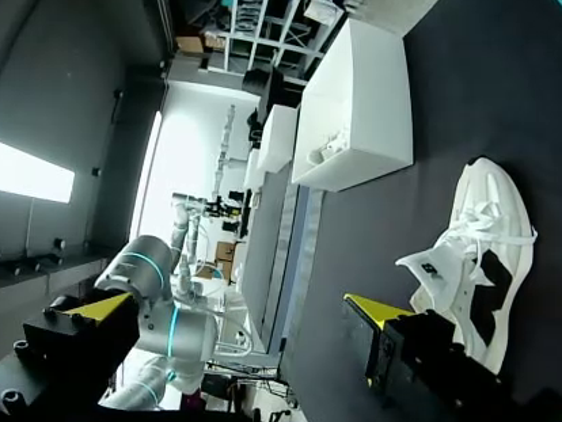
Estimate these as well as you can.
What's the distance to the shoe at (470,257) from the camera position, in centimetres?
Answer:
24.7 centimetres.
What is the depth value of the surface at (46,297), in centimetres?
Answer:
294.4 centimetres.
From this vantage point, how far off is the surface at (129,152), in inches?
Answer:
176.0 inches.
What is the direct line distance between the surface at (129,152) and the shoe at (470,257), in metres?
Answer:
5.215 metres.
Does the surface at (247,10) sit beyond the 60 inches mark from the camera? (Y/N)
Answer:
Y.
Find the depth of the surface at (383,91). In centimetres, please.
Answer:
48.5 centimetres.
